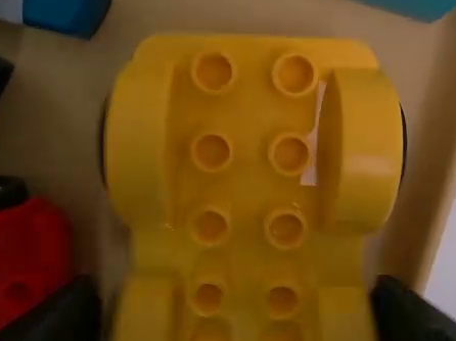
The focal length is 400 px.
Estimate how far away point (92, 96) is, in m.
0.10
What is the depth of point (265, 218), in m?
0.08
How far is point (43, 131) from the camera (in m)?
0.11
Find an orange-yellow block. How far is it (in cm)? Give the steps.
Location: (254, 147)
Edge pixels: (121, 214), (388, 214)
Size in pixels = 388 - 121 = 267 px
Real size ~ 5.2 cm
Depth = focal length * real size / size in pixels = 400 * 5.2 / 267 = 7.8 cm
